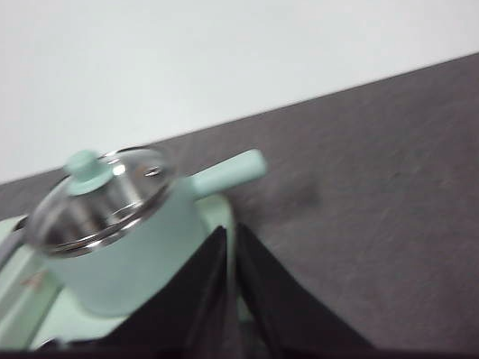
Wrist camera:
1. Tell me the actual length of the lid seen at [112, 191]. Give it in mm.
150 millimetres.
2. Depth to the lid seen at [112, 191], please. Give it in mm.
383 millimetres.
